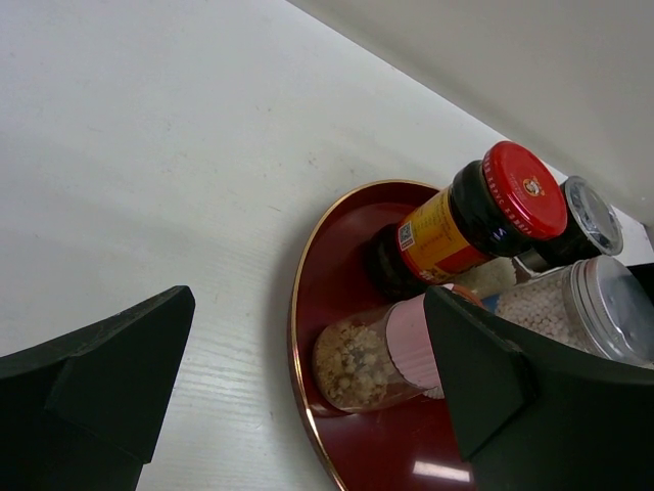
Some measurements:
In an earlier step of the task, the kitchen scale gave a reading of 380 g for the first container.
- If I'm looking through this camera, how far away is the pink-capped jar @ 378,353? (Unit: metres)
= 0.219
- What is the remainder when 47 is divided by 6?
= The remainder is 5.
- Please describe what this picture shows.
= Several jars and containers stand together on a round, dark red tray with a gold-coloured rim, on a pale surface, with black gripper fingers visible at the lower edges.
- Can you tell how far the surface at 562,330 is from the camera? (Unit: metres)
= 0.203
- Which has the larger depth value, the red-capped bottle @ 491,210 or the surface at 357,152?
= surface at 357,152
- Report the point-to-point distance between the surface at 171,413 and the pink-capped jar @ 378,353. (Unit: metres)
= 0.118
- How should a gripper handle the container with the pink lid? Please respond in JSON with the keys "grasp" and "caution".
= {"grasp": "Close the fingers gently around the clear body, below the lid.", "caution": "Avoid knocking the neighbouring containers, and keep it upright while lifting."}
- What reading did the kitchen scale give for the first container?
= 380 g
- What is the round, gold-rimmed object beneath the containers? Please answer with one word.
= Tray
